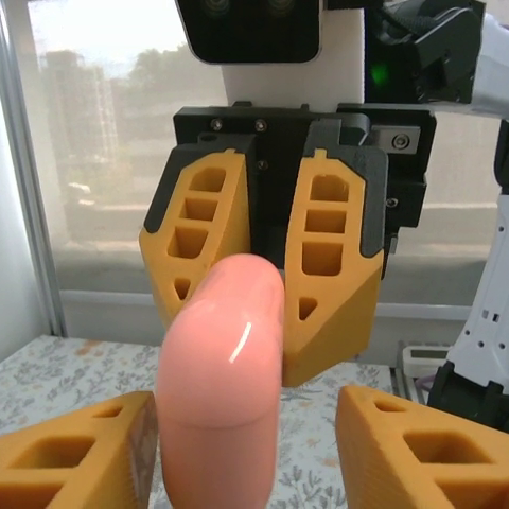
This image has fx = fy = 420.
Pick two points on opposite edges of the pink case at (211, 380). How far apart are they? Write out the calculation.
True size ≈ 2.0 cm
Edge pixels: (156, 379), (280, 383)
Apparent size = √((280 − 156)² + (383 − 379)²) = 124 px
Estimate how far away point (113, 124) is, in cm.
81.0
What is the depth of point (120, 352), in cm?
80.4
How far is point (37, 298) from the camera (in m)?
0.916
